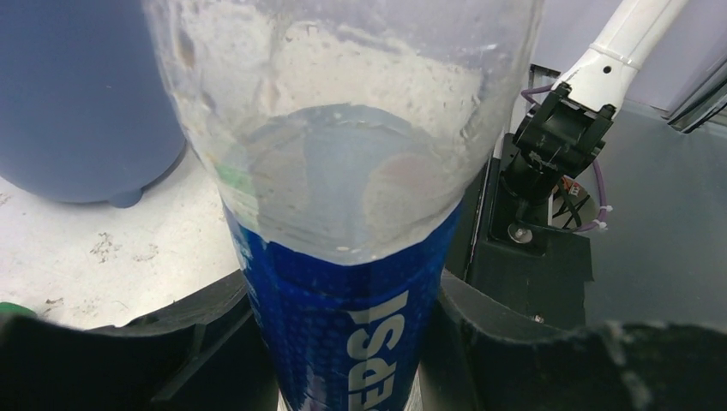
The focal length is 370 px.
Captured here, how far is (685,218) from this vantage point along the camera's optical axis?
0.50 m

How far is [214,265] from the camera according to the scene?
1.295 ft

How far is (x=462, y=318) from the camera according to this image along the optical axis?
76 millimetres

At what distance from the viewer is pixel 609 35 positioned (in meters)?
0.34

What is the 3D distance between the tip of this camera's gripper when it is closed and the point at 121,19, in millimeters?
287

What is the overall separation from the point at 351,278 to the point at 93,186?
422mm

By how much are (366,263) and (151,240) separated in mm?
416

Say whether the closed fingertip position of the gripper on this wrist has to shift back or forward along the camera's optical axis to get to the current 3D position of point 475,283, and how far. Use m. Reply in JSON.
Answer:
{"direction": "forward", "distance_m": 0.263}

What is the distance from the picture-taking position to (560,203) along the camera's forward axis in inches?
19.71

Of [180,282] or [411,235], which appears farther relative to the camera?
[180,282]

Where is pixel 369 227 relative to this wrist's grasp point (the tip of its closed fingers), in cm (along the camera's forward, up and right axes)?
(-9.3, 1.4, 0.6)

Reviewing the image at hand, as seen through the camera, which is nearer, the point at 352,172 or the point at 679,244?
the point at 352,172

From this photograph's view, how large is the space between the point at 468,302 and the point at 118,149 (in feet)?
1.27

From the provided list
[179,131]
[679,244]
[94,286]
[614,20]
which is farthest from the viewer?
[679,244]

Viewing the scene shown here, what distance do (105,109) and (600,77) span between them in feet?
1.50

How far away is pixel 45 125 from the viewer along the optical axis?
30.3 cm

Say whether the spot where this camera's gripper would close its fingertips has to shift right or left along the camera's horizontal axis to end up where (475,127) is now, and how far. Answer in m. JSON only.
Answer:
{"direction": "right", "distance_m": 0.023}

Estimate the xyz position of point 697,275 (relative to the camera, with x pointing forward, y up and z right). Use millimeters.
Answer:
(451, -80, 414)

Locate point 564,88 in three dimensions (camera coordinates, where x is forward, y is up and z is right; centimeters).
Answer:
(36.4, 12.0, 20.1)

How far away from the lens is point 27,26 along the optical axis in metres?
0.24

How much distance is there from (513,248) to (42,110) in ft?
1.57

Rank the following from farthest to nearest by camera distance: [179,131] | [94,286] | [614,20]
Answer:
[179,131] → [94,286] → [614,20]

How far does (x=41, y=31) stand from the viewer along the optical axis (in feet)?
0.82

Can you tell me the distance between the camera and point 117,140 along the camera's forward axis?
0.35 m

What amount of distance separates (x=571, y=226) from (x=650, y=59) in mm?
355

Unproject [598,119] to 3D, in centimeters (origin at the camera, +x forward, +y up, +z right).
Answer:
(35.7, 8.8, 23.0)

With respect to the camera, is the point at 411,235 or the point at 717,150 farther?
the point at 717,150
